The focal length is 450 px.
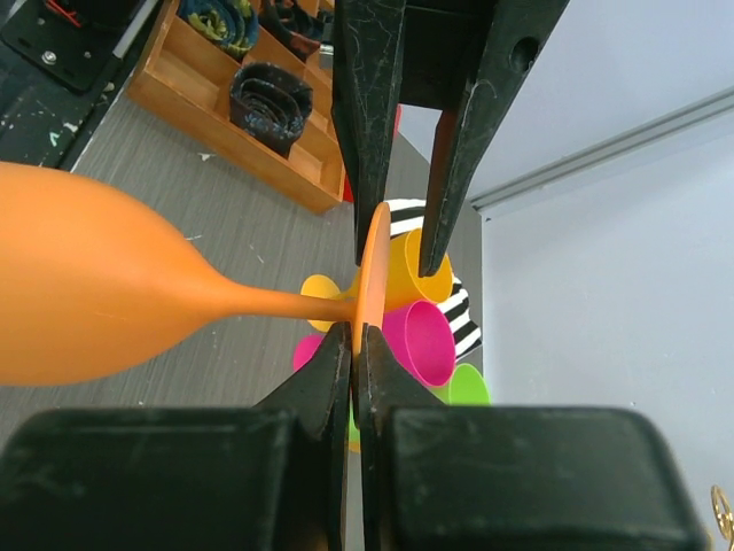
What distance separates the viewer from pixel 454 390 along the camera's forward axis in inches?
19.57

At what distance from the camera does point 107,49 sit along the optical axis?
0.435m

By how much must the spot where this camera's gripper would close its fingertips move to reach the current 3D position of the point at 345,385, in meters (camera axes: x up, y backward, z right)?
(-0.004, 0.054, -0.001)

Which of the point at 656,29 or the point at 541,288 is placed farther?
the point at 541,288

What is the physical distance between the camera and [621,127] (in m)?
0.837

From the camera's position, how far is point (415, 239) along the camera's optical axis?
0.481m

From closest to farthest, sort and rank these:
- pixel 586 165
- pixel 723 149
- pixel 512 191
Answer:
pixel 723 149, pixel 586 165, pixel 512 191

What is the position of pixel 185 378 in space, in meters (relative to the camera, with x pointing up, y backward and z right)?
(-0.090, -0.414, -0.162)

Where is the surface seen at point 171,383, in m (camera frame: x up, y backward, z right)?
(-0.093, -0.404, -0.171)

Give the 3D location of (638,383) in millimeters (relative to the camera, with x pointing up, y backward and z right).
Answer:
(-155, -670, 417)

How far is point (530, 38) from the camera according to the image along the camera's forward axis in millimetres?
134

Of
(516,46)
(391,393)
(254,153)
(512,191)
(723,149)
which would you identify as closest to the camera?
(391,393)

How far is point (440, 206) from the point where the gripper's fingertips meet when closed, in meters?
0.055

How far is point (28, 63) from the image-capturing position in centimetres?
38.2

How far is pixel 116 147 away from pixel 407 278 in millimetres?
304

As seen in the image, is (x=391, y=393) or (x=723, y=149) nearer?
(x=391, y=393)

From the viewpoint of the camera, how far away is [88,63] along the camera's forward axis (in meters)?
0.417

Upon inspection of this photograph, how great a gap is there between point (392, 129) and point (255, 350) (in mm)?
373

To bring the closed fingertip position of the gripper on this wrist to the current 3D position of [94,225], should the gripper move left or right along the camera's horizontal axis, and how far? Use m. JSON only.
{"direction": "left", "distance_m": 0.076}

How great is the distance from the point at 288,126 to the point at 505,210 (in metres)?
0.624

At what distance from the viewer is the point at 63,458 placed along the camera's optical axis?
0.106 feet

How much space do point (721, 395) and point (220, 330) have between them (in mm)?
650

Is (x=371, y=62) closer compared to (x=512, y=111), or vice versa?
(x=371, y=62)

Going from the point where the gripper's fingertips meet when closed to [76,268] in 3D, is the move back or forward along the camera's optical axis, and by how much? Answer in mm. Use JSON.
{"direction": "back", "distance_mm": 24}

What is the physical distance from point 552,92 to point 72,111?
739 mm

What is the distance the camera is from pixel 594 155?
0.876 m

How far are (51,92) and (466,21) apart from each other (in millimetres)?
399
